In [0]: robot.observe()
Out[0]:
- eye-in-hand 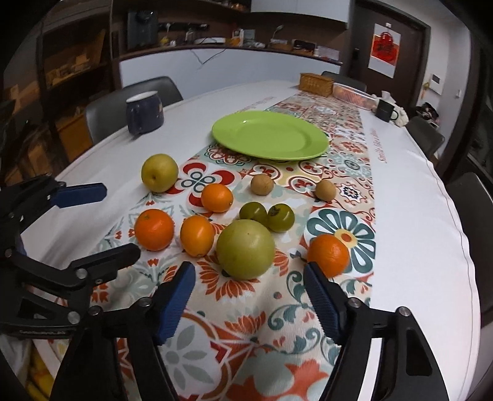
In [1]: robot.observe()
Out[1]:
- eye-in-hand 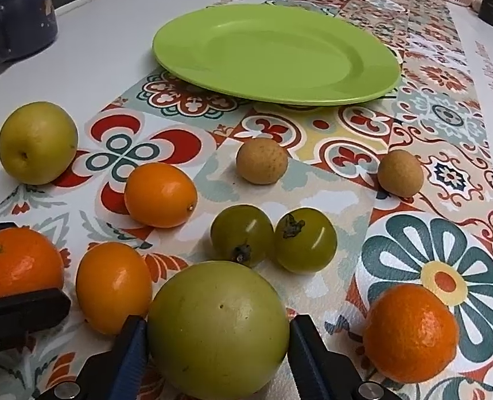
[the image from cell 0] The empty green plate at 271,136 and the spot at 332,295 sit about 13 inches from each other.
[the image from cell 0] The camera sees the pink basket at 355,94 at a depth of 27 inches.
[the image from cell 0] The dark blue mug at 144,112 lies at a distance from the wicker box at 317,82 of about 32 inches.
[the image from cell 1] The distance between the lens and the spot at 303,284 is 6 inches.
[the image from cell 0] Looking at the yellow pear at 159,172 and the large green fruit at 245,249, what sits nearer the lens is the large green fruit.
